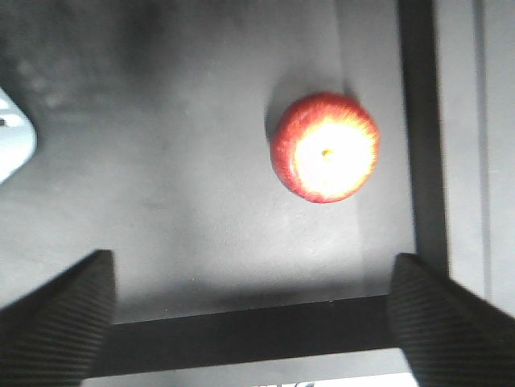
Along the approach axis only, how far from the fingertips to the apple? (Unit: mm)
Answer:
~143 mm
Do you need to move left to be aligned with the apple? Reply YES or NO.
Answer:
NO
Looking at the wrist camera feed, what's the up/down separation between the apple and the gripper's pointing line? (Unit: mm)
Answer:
Up 4 mm
